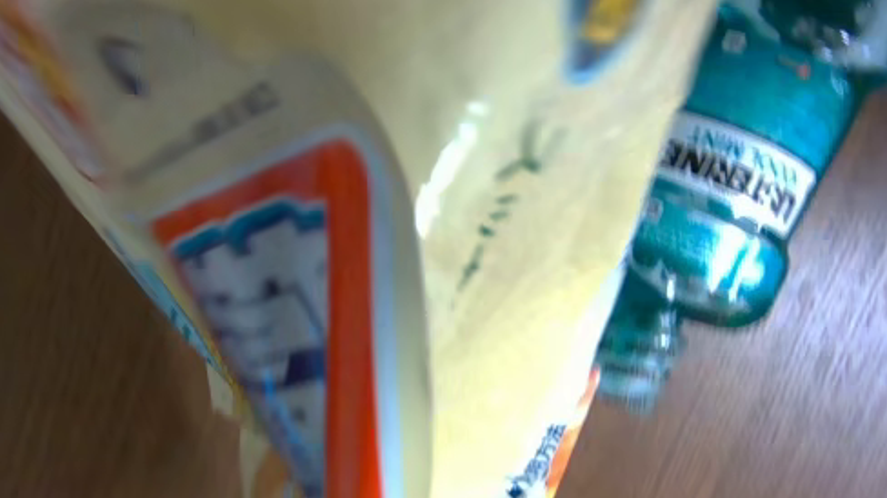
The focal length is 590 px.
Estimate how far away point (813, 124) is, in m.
0.205
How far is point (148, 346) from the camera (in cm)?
25.4
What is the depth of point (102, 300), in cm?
25.4
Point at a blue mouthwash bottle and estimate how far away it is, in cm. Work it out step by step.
Position in the image: (809, 40)
Edges: (667, 142), (802, 214)
Size in the image = √((802 − 667)² + (214 − 142)²) = 153 px
True size ≈ 5.6 cm
Distance from the camera = focal length × true size ÷ size in the image = 590 × 5.6 ÷ 153 = 21.6 cm
